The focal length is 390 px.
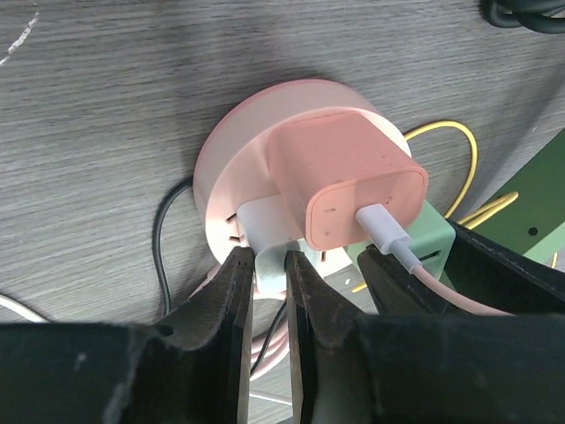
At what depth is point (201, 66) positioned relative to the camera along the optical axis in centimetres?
15.3

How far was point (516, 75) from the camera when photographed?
237 mm

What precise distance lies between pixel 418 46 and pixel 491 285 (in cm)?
12.1

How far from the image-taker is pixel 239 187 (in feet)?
0.512

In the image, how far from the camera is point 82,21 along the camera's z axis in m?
0.128

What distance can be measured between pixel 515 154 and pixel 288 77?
0.677 ft

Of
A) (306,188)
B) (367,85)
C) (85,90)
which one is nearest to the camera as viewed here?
(306,188)

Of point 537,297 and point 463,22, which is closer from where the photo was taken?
point 537,297

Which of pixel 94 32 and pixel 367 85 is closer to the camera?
pixel 94 32

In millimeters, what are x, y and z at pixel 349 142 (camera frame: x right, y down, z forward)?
(23, -24, 134)

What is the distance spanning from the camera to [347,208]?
0.123 metres

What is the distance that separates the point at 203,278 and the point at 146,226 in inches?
2.04

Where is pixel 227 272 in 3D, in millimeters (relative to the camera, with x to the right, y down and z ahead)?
(-16, 17, 111)

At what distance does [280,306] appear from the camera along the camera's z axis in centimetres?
27.3

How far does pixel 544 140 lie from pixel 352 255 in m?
0.220

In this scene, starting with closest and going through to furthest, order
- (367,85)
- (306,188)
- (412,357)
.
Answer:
(412,357), (306,188), (367,85)

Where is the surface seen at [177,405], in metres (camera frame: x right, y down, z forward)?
(-0.012, 0.022, 0.044)

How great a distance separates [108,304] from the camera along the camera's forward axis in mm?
206

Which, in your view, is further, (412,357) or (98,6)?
(98,6)

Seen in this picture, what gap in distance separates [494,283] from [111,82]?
0.156 m

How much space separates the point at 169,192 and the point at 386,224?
10.6 centimetres

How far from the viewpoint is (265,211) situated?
0.509 feet

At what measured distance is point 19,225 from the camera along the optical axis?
0.524 feet
